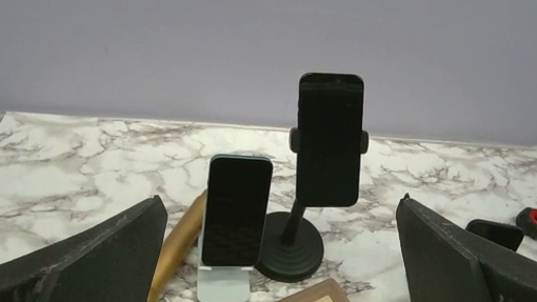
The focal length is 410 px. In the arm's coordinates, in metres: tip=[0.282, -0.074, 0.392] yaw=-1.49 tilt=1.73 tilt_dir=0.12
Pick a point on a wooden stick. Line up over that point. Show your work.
Wooden stick: at (174, 248)
Going straight down, the gripper lands: below the image
Gap right in the image ≈ -0.071 m
Gap up in the image ≈ 0.214 m
Image right, in the arm's axes = (cos(yaw), sin(yaw)) = (cos(-1.49), sin(-1.49)) = (0.081, -0.997)
Image up, in the arm's axes = (-sin(yaw), cos(yaw)) = (0.997, 0.081)
Move = gap right × image right + gap up × image up = -0.071 × (0.081, -0.997) + 0.214 × (0.997, 0.081) = (0.208, 0.088) m
Target = tip + move = (0.282, -0.074) + (0.208, 0.088) = (0.490, 0.014) m
Length of the move = √(0.208² + 0.088²) = 0.226 m
Lined up to begin with (within 0.02 m)? 0.226 ≥ 0.02, so no
